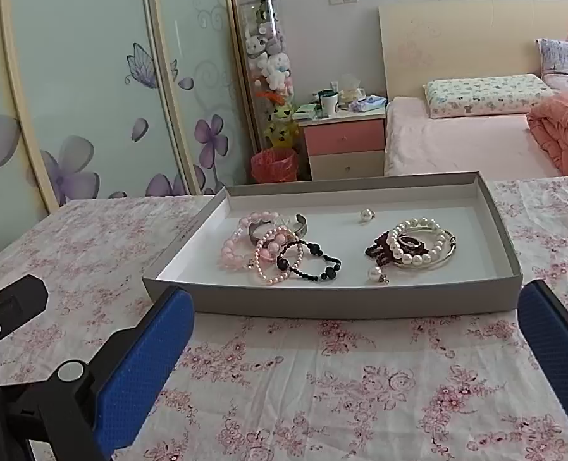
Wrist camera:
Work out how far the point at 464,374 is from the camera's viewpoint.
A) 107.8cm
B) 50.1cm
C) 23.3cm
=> C) 23.3cm
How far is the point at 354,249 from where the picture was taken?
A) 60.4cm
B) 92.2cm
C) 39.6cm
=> C) 39.6cm
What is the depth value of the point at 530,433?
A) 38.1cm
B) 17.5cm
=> B) 17.5cm
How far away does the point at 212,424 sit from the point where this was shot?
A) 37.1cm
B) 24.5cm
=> B) 24.5cm
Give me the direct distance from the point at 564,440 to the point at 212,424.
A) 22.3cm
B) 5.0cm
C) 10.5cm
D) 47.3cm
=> A) 22.3cm
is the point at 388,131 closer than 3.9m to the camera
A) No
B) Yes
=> B) Yes
